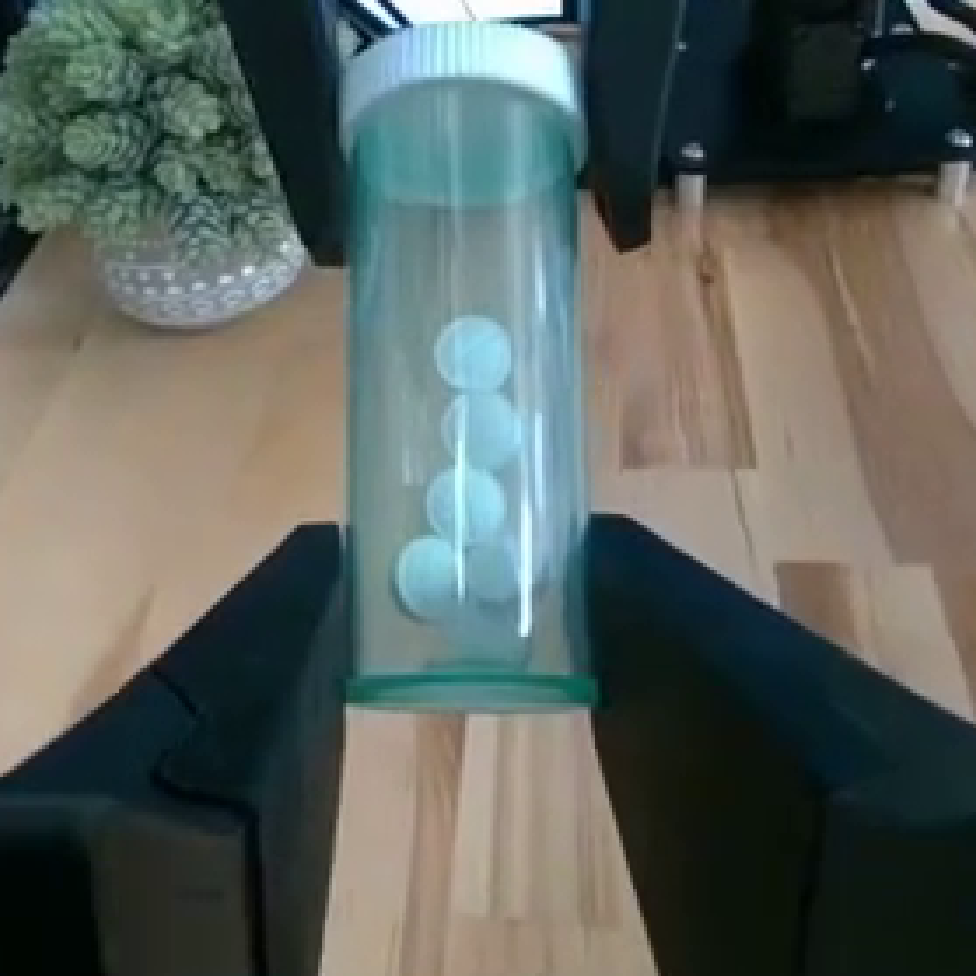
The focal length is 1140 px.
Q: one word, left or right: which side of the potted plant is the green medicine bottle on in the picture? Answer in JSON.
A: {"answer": "right"}
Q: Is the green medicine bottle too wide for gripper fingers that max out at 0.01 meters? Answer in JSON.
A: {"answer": true}
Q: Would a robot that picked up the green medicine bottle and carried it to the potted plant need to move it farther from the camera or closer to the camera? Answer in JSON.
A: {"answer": "farther"}
